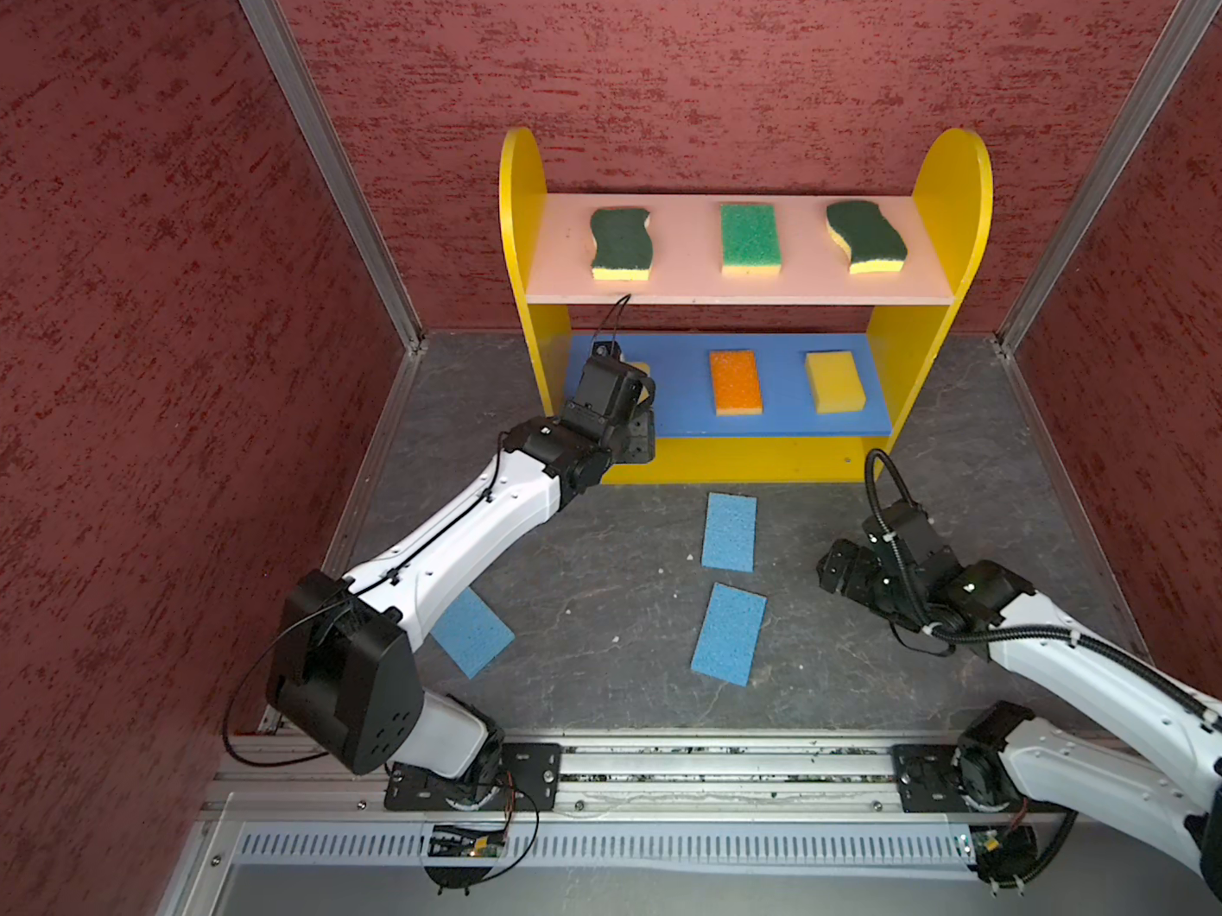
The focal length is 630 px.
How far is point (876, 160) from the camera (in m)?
0.970
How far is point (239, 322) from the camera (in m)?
0.796
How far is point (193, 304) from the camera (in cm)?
72.0
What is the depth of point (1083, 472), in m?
1.055
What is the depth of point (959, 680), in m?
0.838
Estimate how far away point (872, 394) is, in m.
0.951
